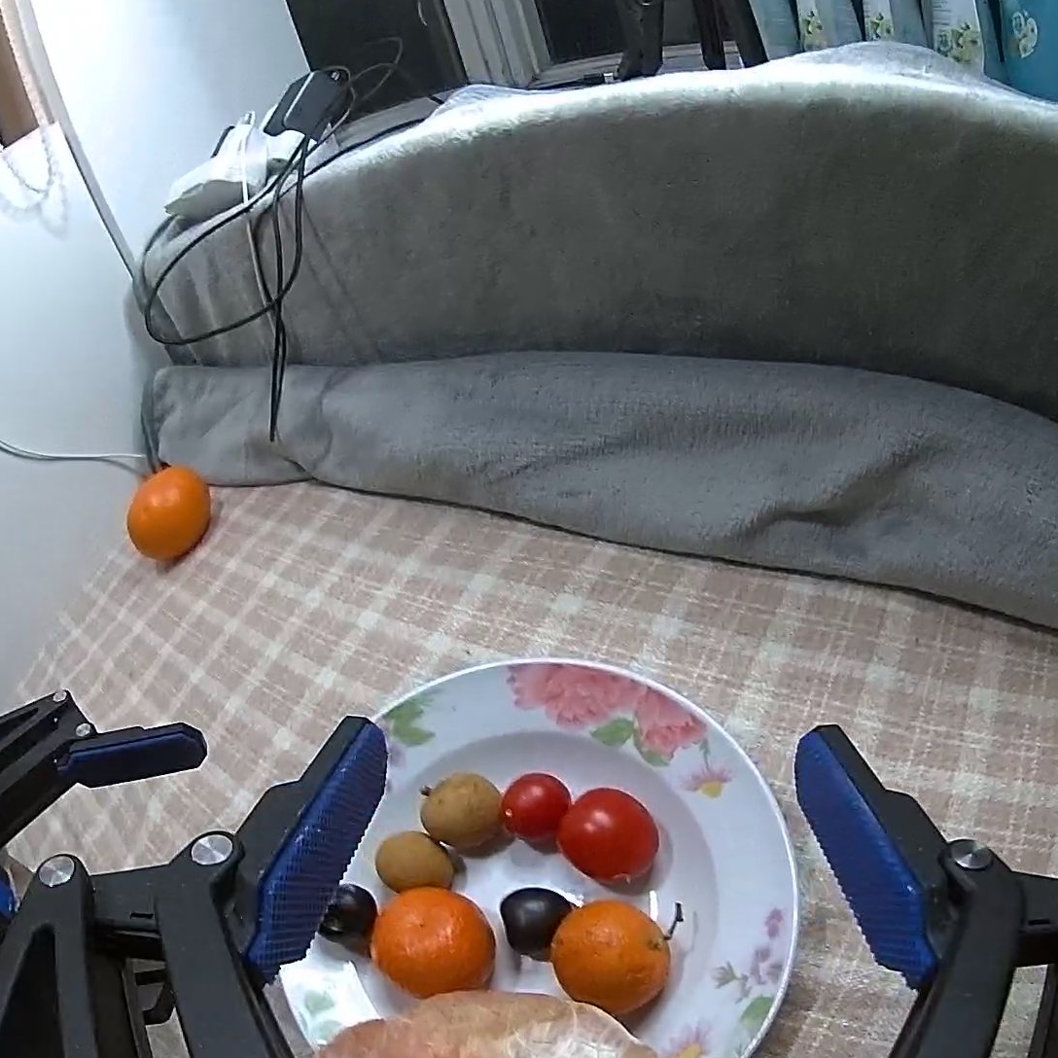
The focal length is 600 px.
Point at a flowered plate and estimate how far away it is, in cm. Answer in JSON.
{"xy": [739, 830], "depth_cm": 16.8}
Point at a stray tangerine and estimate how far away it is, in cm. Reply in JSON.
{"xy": [167, 511], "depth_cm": 35.9}
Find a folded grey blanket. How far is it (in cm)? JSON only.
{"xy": [778, 461], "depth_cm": 24.1}
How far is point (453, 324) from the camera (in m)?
0.310
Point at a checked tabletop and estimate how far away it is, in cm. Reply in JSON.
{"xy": [972, 694], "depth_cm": 19.8}
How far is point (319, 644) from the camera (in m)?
0.296
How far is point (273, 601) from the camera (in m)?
0.326
